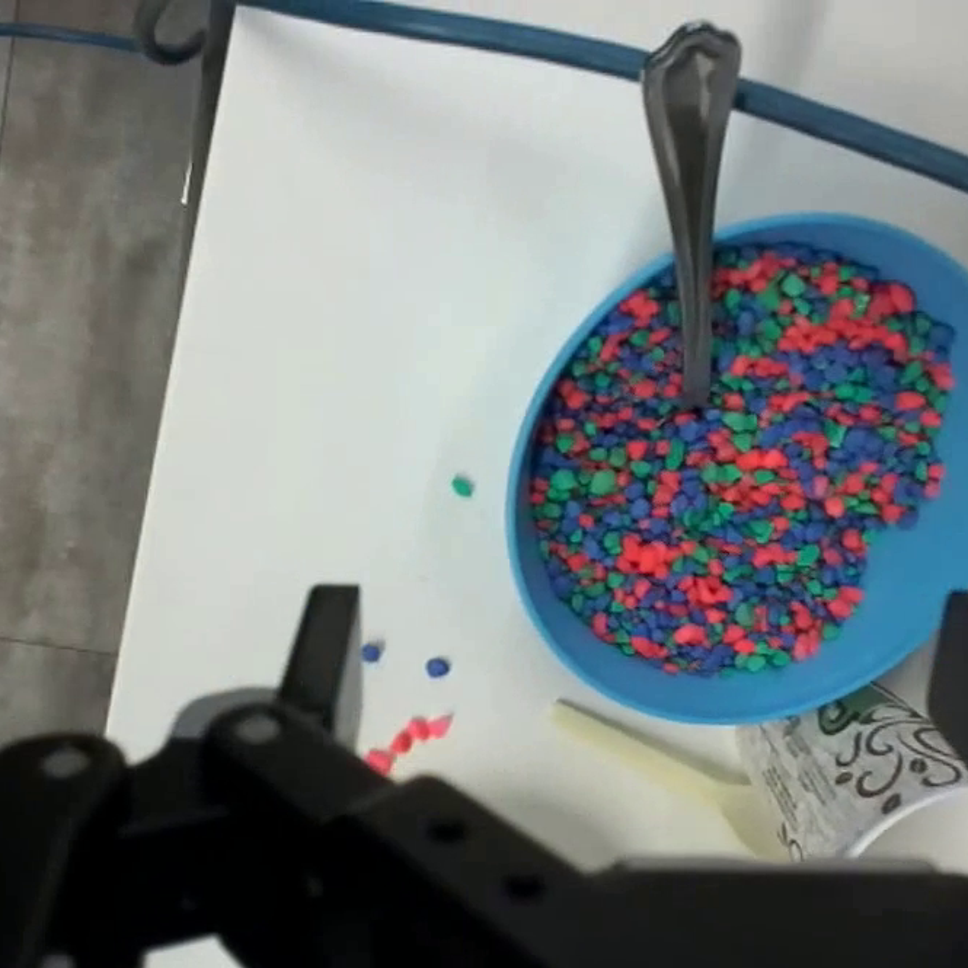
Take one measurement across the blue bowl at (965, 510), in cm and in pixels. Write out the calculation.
Physical span ≈ 17.3 cm
Edges: (592, 688), (936, 249)
Span in pixels = √((936 - 592)² + (688 - 249)²) = 558 px
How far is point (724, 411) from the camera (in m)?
0.37
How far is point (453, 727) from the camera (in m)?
0.44
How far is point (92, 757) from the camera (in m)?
0.11
